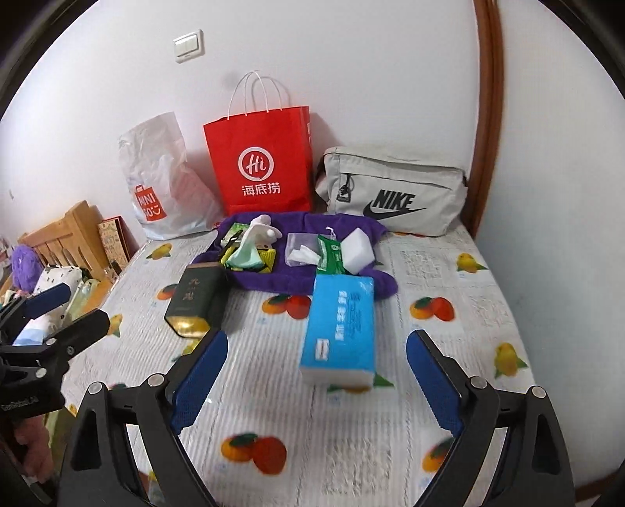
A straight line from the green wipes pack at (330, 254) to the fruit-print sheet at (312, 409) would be 0.279 metres long.
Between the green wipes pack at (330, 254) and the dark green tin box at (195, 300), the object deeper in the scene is the green wipes pack.
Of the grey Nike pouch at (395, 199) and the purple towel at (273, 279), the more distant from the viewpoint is the grey Nike pouch.
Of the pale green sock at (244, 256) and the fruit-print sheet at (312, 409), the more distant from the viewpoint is the pale green sock.
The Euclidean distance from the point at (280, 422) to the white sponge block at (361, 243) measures 0.311 metres.
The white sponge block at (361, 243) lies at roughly 0.414 metres from the camera.
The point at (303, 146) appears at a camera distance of 0.483 metres.
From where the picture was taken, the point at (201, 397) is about 0.078 metres away.
